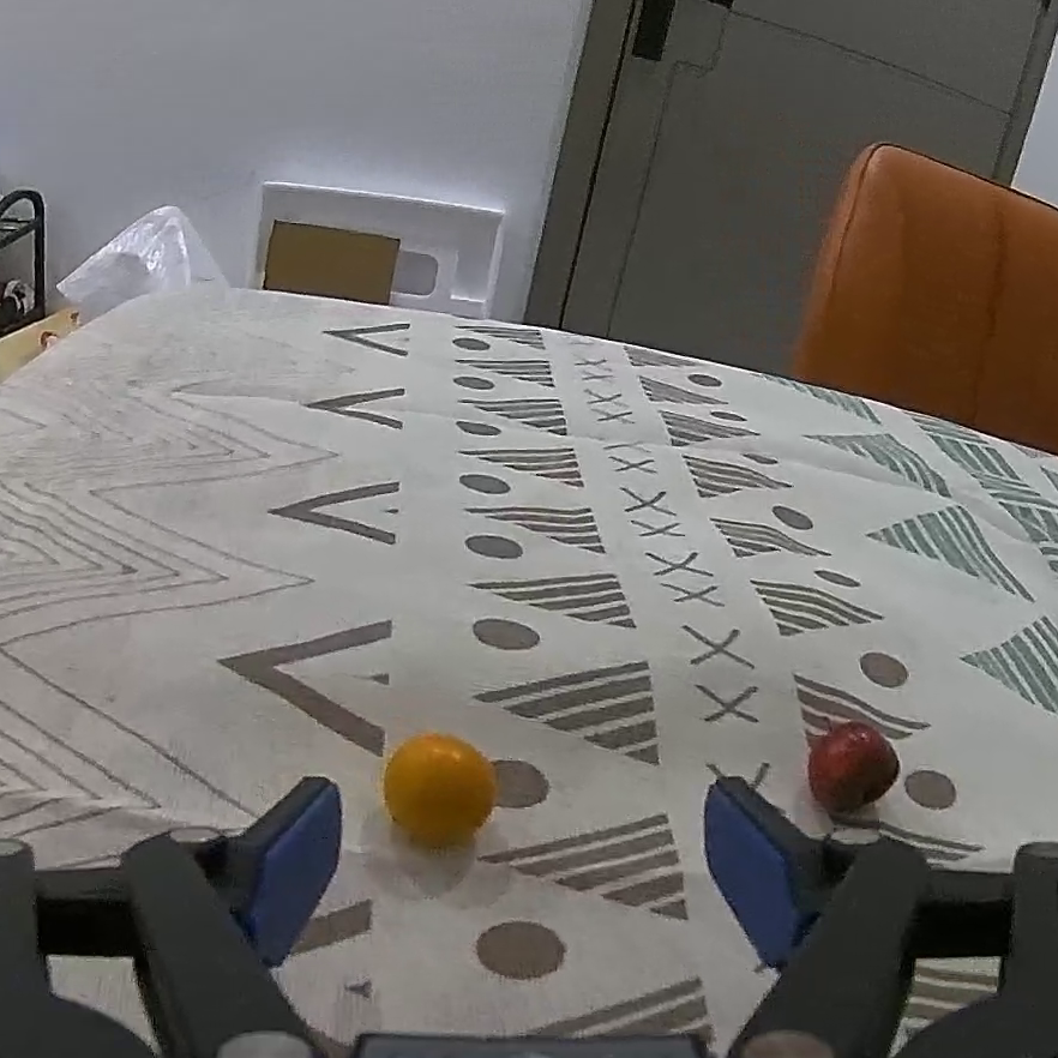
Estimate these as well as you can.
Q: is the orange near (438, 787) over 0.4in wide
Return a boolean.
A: true
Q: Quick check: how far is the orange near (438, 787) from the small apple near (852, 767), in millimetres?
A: 107mm
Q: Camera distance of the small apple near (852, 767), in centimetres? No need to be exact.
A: 22cm
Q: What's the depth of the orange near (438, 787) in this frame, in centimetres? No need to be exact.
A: 19cm
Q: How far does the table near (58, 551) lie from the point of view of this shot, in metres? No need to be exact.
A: 0.24m
